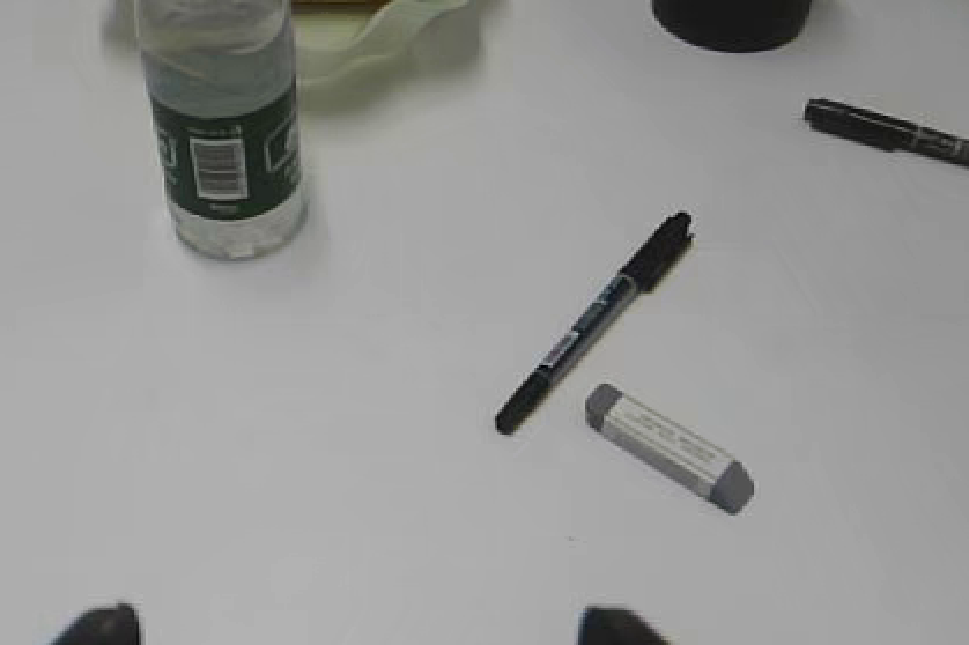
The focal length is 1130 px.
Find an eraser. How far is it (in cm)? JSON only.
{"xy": [655, 438], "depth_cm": 41.3}
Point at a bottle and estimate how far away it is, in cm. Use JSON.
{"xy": [213, 3], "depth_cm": 40.7}
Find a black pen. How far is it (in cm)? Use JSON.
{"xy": [669, 241], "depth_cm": 47.8}
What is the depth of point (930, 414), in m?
0.43
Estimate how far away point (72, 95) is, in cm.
56.7
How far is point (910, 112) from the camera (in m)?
0.54
